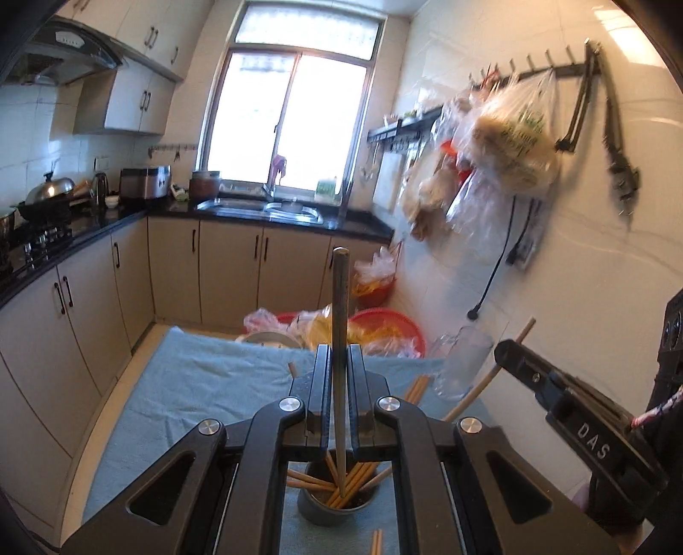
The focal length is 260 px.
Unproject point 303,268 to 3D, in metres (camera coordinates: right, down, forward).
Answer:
(-0.203, -0.088, 1.453)

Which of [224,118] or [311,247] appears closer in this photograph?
[311,247]

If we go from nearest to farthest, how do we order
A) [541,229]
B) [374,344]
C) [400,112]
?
1. [541,229]
2. [374,344]
3. [400,112]

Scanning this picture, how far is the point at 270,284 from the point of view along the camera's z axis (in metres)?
1.466

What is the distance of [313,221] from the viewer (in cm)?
143.7

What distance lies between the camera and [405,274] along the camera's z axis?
48.70 inches

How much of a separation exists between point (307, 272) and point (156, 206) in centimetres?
100.7

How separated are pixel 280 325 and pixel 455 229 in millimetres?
652

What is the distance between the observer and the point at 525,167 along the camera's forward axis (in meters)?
0.413

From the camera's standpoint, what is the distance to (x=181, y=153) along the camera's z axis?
1.486 metres

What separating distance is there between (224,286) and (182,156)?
106.4 cm

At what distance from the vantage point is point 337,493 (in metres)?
0.223

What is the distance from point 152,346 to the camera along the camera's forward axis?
126.4 centimetres

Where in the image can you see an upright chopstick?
[340, 325]

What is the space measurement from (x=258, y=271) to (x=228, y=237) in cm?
25.9

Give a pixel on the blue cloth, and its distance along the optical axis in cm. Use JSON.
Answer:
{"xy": [205, 384], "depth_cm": 39.8}

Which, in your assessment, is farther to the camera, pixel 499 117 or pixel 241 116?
pixel 241 116

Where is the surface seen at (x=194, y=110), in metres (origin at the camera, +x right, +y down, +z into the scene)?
(-1.050, -1.259, 1.370)

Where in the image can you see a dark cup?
(337, 508)

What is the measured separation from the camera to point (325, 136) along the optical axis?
1720 millimetres
